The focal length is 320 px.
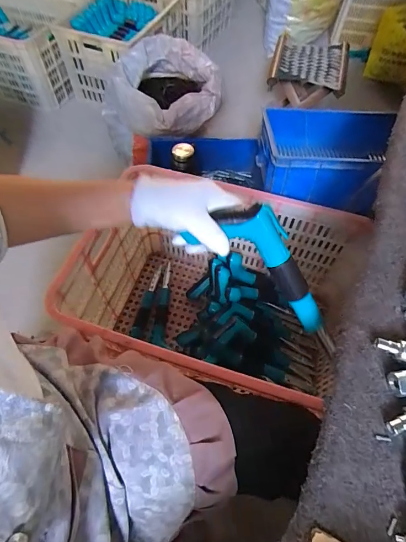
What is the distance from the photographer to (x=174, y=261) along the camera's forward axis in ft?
3.499

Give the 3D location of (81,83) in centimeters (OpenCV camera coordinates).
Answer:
(-56.0, -86.3, 149.7)

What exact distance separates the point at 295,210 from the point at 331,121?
14.84 inches

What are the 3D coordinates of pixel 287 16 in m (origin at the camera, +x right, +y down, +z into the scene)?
(0.419, -1.258, 1.610)

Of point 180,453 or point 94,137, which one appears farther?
point 94,137

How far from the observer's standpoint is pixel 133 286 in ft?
3.316

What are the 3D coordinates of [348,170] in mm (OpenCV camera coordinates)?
(321, -221, 717)

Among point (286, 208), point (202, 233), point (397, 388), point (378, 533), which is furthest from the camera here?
point (286, 208)

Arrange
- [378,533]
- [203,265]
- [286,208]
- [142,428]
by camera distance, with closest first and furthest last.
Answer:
[378,533], [142,428], [286,208], [203,265]

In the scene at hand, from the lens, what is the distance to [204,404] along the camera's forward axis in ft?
1.418

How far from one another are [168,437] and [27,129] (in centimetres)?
184.4

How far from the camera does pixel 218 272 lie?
87.0 cm

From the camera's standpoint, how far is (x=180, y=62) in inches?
49.67

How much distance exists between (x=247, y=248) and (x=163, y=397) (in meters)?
0.581

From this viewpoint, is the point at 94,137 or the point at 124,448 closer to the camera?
the point at 124,448

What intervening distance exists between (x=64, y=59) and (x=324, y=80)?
1.117 meters

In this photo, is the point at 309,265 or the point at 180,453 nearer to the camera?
the point at 180,453

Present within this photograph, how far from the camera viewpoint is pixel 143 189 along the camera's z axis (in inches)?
14.55

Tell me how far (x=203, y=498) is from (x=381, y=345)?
29.5cm

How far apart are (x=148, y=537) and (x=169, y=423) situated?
19.7 cm

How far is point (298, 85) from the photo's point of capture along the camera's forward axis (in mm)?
1255

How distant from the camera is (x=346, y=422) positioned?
293 mm

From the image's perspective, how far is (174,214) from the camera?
0.371m
